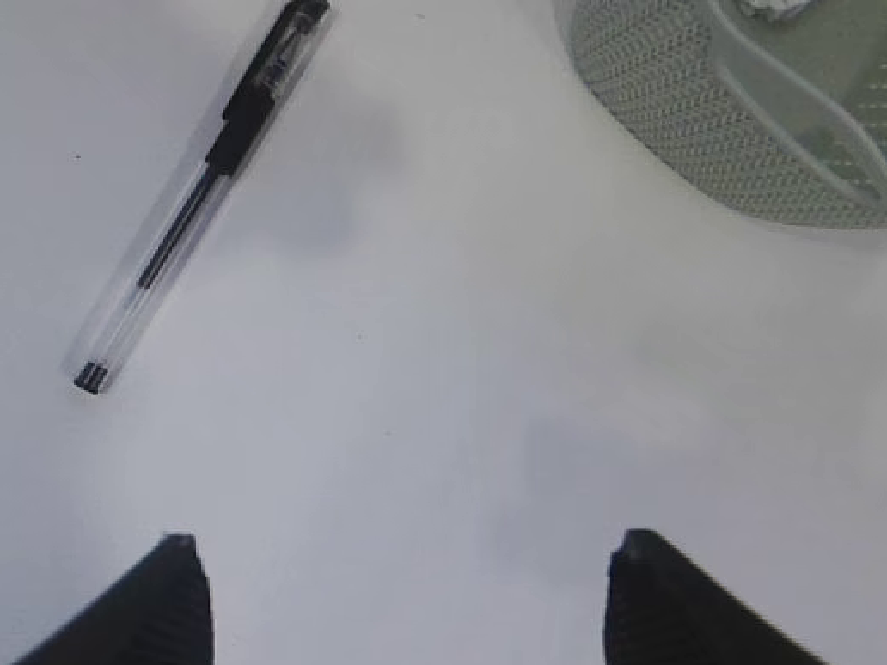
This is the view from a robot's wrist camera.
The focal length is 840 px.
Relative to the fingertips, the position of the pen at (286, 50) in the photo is higher.
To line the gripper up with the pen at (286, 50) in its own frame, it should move 0.036 m left and 0.056 m up.
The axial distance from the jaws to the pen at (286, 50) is 0.203 m.
